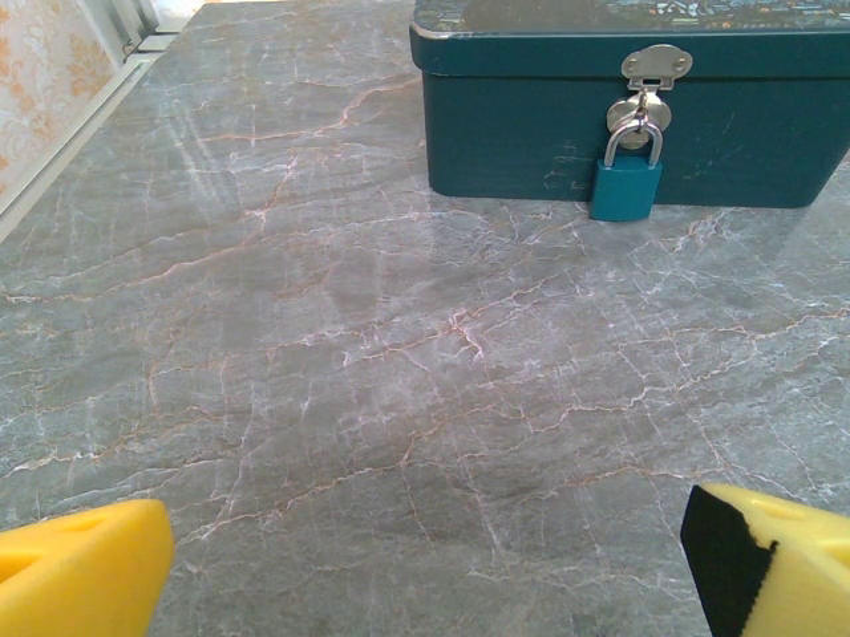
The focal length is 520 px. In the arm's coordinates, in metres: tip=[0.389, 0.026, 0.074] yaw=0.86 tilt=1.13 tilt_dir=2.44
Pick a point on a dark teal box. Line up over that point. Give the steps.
Dark teal box: pixel (531, 121)
Spot straight below the gripper: (436, 589)
Error right in the picture ~ 0.042 m
Error up in the picture ~ 0.158 m
Picture right, in the arm's axes = (cos(yaw), sin(yaw)) = (cos(0.86), sin(0.86)) = (0.652, 0.758)
Picture up, in the arm's axes = (-sin(yaw), cos(yaw)) = (-0.758, 0.652)
Move = error right * picture right + error up * picture up = 0.042 * (0.652, 0.758) + 0.158 * (-0.758, 0.652) = (-0.092, 0.135) m
Target = tip + move = (0.389, 0.026) + (-0.092, 0.135) = (0.297, 0.161) m
Distance to move = sqrt((-0.092)**2 + 0.135**2) = 0.163 m
Lined up already (within 0.02 m)? 0.163 >= 0.02, so no
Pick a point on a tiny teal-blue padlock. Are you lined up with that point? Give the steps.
Tiny teal-blue padlock: pixel (624, 186)
Spot straight below the gripper: (436, 589)
Error right in the picture ~ 0.080 m
Error up in the picture ~ 0.143 m
Picture right, in the arm's axes = (cos(yaw), sin(yaw)) = (cos(0.86), sin(0.86)) = (0.652, 0.758)
Picture up, in the arm's axes = (-sin(yaw), cos(yaw)) = (-0.758, 0.652)
Move = error right * picture right + error up * picture up = 0.080 * (0.652, 0.758) + 0.143 * (-0.758, 0.652) = (-0.056, 0.154) m
Target = tip + move = (0.389, 0.026) + (-0.056, 0.154) = (0.333, 0.180) m
Distance to move = sqrt((-0.056)**2 + 0.154**2) = 0.164 m
Lined up (within 0.02 m)? 0.164 >= 0.02, so no
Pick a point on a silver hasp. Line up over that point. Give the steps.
Silver hasp: pixel (651, 65)
Spot straight below the gripper: (436, 589)
Error right in the picture ~ 0.080 m
Error up in the picture ~ 0.149 m
Picture right, in the arm's axes = (cos(yaw), sin(yaw)) = (cos(0.86), sin(0.86)) = (0.652, 0.758)
Picture up, in the arm's axes = (-sin(yaw), cos(yaw)) = (-0.758, 0.652)
Move = error right * picture right + error up * picture up = 0.080 * (0.652, 0.758) + 0.149 * (-0.758, 0.652) = (-0.061, 0.158) m
Target = tip + move = (0.389, 0.026) + (-0.061, 0.158) = (0.328, 0.184) m
Distance to move = sqrt((-0.061)**2 + 0.158**2) = 0.169 m
Lined up already (within 0.02 m)? 0.169 >= 0.02, so no
